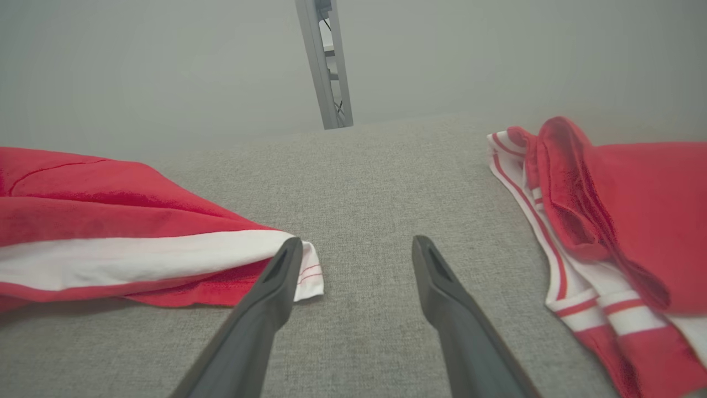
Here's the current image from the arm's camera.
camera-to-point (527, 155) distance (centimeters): 18
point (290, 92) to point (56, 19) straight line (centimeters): 46
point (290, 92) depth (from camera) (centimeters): 59
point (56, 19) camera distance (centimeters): 48
